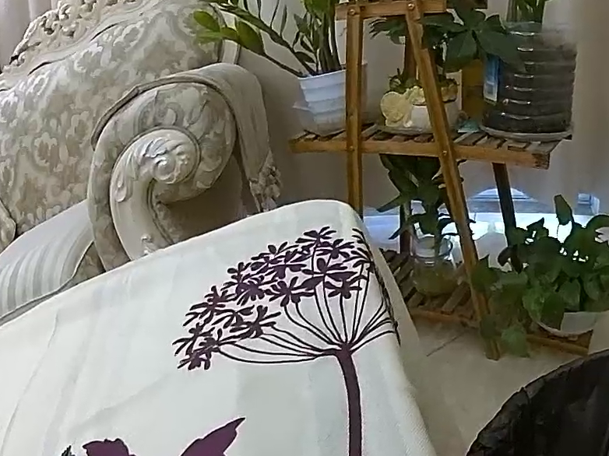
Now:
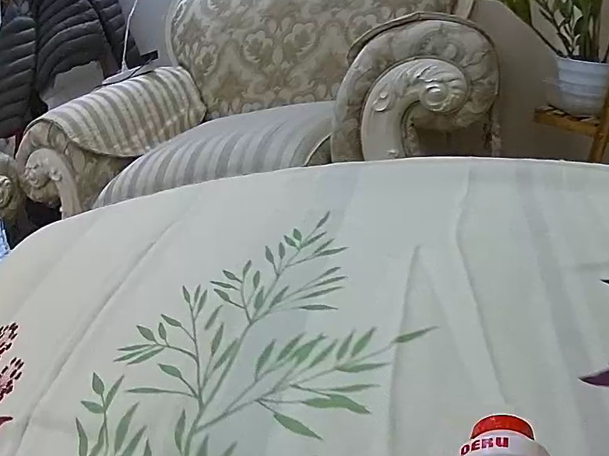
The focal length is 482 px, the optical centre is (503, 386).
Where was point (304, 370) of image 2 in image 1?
out of view
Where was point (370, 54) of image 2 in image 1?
[102, 145]
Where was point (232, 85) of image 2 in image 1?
[32, 193]
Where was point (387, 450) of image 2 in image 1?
out of view
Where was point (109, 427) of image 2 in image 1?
out of view
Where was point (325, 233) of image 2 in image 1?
out of view
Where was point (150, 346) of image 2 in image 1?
out of view
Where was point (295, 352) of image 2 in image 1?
out of view
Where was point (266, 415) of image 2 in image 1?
out of view
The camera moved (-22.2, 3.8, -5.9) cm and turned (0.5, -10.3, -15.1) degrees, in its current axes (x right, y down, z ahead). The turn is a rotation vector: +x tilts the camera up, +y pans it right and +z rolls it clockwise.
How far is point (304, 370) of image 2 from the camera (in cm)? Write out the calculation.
Same point in image 1: out of view, so can't triangulate
Depth by eye ≈ 19.7 cm
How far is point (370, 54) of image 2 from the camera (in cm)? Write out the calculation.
Same point in image 1: (102, 145)
Lens distortion: too large to triangulate
Depth by eye ≈ 71.6 cm
